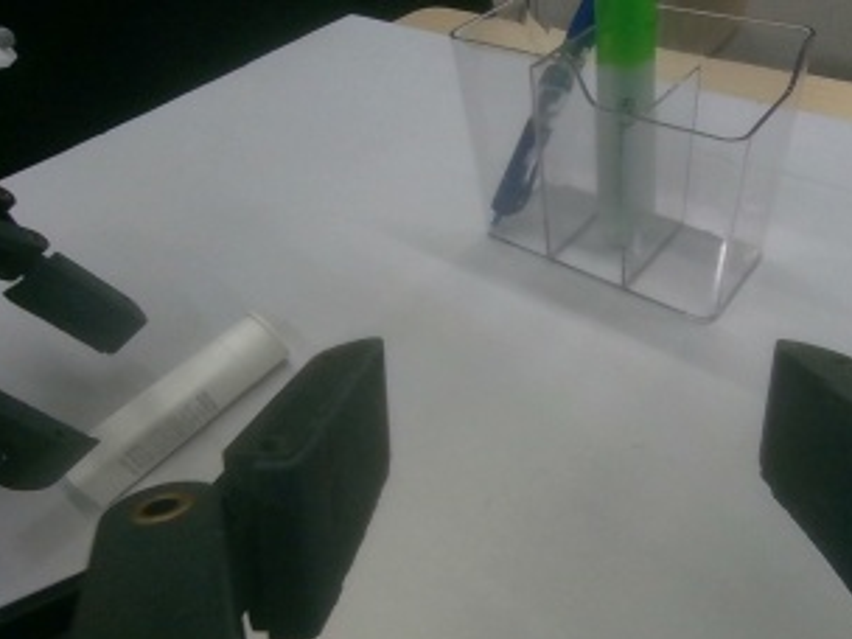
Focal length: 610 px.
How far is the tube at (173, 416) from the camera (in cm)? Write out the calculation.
Real span ≈ 2.6 cm
Edge pixels: (149, 385), (191, 438)
Span in the image = √((191 - 149)² + (438 - 385)²) = 68 px
Depth = focal length × real span / span in the image = 610 × 2.6 / 68 = 23.3 cm
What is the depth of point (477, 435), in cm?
23.2
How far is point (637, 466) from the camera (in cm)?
21.7
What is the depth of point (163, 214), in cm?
36.1
